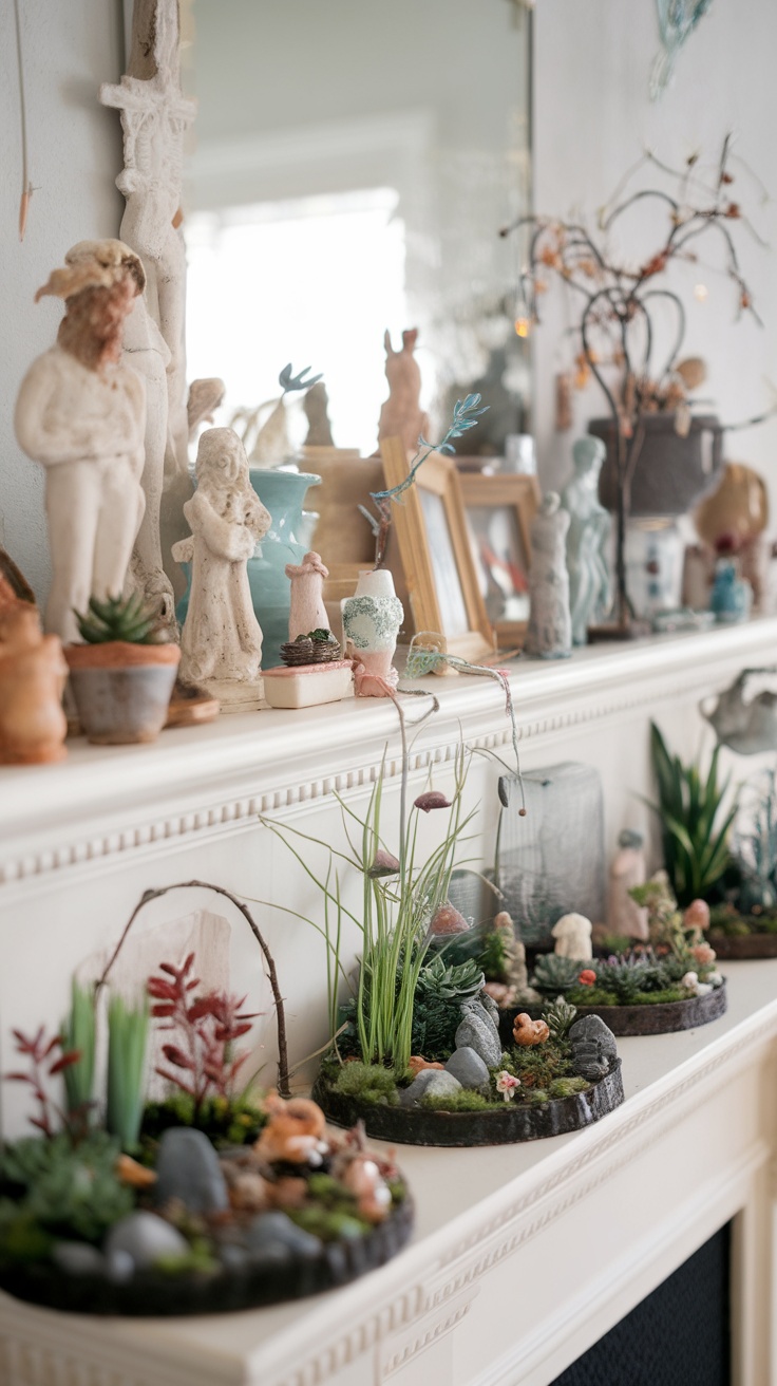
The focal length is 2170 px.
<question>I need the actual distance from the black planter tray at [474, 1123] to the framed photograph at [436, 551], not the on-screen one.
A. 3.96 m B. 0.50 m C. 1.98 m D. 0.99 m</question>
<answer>B</answer>
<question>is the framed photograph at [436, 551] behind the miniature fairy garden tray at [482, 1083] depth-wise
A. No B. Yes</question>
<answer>B</answer>
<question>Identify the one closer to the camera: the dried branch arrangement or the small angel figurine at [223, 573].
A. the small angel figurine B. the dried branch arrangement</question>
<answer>A</answer>
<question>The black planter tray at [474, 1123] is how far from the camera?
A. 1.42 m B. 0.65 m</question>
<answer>A</answer>
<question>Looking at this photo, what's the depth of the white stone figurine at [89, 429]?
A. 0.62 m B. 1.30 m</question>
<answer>B</answer>
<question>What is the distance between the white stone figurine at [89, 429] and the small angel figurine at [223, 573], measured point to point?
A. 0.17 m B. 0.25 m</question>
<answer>A</answer>
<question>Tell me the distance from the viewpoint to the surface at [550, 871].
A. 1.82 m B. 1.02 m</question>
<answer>A</answer>
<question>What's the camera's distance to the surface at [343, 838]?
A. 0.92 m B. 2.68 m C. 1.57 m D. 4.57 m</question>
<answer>C</answer>
